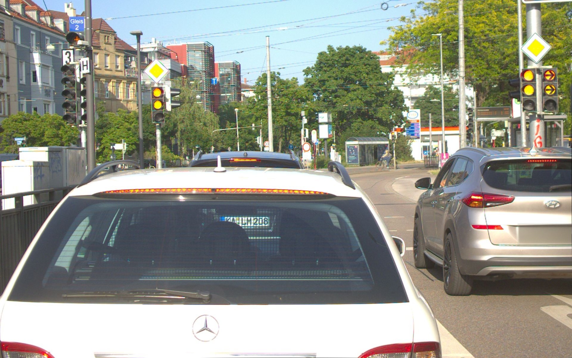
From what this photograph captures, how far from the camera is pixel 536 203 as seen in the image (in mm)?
10349

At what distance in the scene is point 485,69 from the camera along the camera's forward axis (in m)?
67.8

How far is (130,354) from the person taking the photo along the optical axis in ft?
10.9

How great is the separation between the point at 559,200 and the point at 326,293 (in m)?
7.35

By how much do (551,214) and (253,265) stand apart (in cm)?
746

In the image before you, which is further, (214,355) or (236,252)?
(236,252)

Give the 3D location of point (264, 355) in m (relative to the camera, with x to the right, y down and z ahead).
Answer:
(-0.06, 0.58, 3.30)

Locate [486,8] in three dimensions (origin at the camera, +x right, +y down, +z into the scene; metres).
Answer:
(13.61, -11.12, 68.57)

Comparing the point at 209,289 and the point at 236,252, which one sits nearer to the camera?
the point at 209,289

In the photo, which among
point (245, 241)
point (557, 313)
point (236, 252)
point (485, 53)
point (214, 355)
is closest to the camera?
point (214, 355)

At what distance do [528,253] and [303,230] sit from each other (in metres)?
7.22

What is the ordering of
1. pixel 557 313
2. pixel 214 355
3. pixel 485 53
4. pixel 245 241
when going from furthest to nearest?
pixel 485 53 > pixel 557 313 > pixel 245 241 > pixel 214 355

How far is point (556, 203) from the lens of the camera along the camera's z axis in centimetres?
1037

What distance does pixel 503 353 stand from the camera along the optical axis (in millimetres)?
8162

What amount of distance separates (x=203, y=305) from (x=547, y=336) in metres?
6.09

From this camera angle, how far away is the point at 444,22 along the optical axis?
6810 cm

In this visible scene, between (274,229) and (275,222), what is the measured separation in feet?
0.12

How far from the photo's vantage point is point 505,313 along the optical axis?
10.2 metres

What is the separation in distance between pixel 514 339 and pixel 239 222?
18.6ft

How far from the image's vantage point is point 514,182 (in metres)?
10.6

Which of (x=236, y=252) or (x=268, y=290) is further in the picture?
(x=236, y=252)

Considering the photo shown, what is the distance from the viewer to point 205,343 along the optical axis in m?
3.29

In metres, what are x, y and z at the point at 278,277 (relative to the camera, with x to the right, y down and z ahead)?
(-0.02, 0.34, 3.42)
